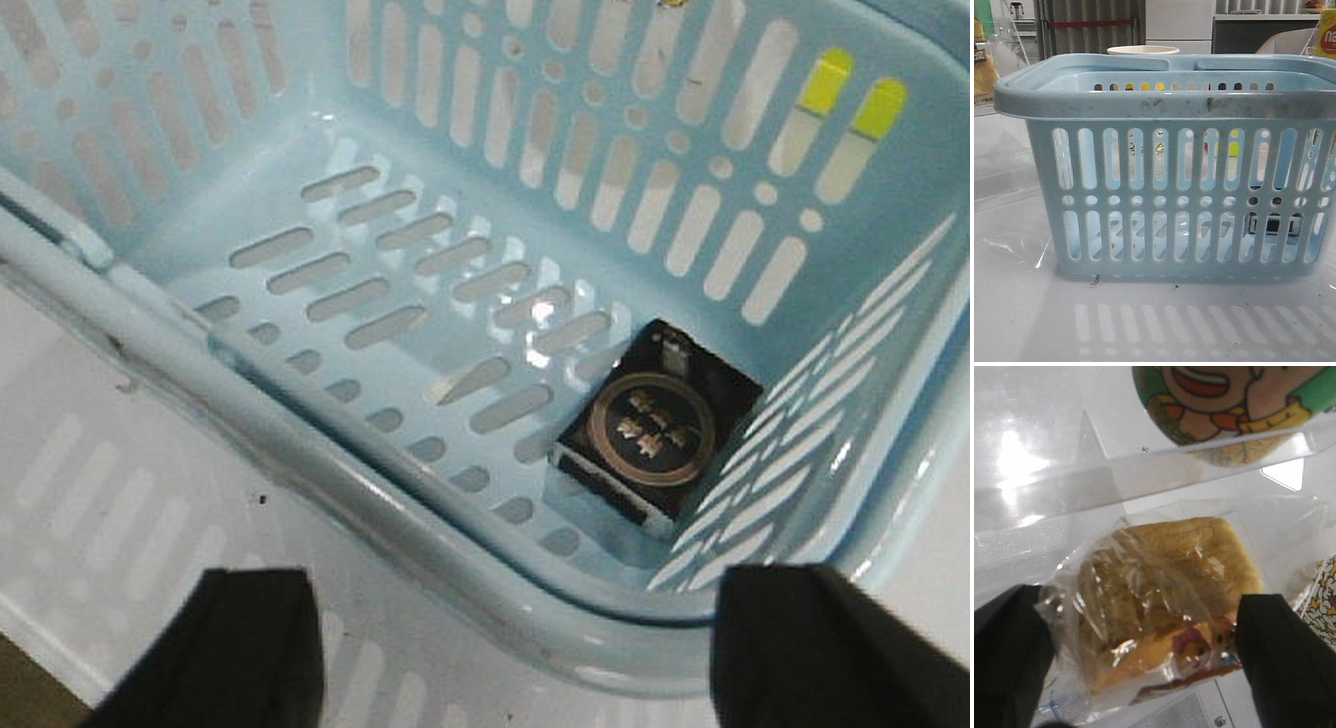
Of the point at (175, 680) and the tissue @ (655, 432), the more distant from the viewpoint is the tissue @ (655, 432).
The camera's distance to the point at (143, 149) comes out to 15.2 inches.
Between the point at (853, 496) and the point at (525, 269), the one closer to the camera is the point at (853, 496).
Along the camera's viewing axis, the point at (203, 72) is 15.5 inches out.
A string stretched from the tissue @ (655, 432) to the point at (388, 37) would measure 8.1 inches.
